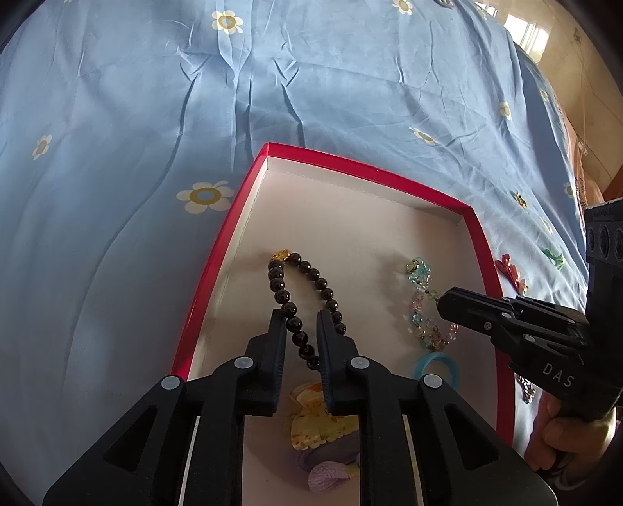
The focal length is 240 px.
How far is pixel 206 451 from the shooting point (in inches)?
1.49

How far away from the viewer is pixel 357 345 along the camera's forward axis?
13.5cm

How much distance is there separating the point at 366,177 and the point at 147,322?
0.196 metres

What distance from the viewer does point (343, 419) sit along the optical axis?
0.296 ft

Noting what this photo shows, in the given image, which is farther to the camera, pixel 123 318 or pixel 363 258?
pixel 363 258

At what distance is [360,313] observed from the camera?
0.147 m

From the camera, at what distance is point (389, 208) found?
0.676 ft

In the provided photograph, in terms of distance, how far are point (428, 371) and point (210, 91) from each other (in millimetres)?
367

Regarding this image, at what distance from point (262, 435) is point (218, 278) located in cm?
8.9

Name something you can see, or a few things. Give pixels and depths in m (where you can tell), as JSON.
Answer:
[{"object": "pale crystal bracelet", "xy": [418, 273]}, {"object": "purple scrunchie", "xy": [326, 468]}, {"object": "shallow red box", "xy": [374, 171], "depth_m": 0.195}, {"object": "black bead bracelet", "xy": [278, 284]}, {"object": "pink hair clip", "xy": [510, 273]}, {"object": "blue ring", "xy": [436, 366]}]

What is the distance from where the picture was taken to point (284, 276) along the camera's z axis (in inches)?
5.86

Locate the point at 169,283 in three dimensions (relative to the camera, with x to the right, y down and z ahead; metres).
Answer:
(-0.083, 0.018, 0.124)

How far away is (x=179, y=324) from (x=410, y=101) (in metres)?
0.424

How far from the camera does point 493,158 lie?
351 millimetres

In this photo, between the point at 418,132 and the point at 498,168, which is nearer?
the point at 418,132

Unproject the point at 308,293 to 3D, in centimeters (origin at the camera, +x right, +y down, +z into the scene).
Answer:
(-0.2, 2.5, 14.7)

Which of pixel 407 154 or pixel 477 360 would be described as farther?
pixel 407 154

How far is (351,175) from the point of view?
0.199 metres
